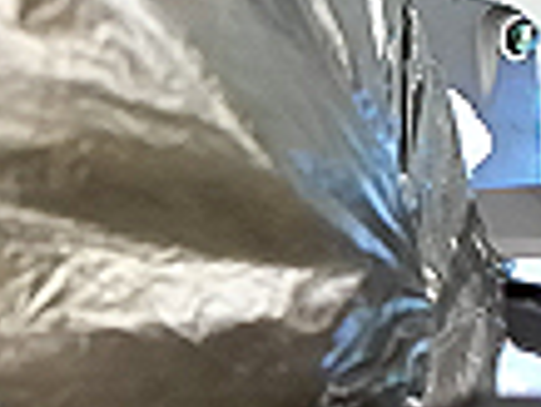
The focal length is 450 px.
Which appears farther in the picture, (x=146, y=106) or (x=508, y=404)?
(x=146, y=106)

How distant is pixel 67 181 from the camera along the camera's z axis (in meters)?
0.091

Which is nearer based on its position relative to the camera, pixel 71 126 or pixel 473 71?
pixel 71 126

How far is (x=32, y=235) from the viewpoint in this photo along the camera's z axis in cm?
8.4

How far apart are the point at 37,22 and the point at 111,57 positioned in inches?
0.60

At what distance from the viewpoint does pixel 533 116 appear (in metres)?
0.611

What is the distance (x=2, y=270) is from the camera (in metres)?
0.080

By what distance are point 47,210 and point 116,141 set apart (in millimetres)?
21

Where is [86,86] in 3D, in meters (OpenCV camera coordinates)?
(-0.038, -0.024, 0.090)

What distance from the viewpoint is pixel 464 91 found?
0.567 metres

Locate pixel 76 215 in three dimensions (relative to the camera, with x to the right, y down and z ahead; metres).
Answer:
(-0.040, 0.003, 0.090)

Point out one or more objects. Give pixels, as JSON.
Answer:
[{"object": "trash bag", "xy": [116, 210]}]

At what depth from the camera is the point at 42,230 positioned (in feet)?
0.280

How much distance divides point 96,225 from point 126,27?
0.140 ft

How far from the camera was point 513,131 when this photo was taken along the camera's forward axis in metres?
0.599

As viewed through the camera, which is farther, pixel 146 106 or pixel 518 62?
pixel 518 62

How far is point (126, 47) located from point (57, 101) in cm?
1.9

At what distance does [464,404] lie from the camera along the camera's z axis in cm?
7.3
